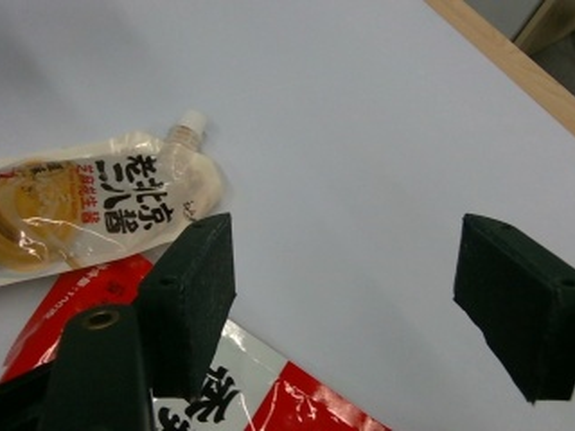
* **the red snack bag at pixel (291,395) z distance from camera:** 0.199 metres
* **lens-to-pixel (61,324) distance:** 0.184 metres
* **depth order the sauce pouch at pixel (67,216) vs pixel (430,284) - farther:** pixel (430,284)
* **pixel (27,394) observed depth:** 0.063 metres
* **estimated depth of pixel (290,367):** 0.206 metres
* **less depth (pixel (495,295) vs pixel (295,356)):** pixel (495,295)
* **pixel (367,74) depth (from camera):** 0.329 metres
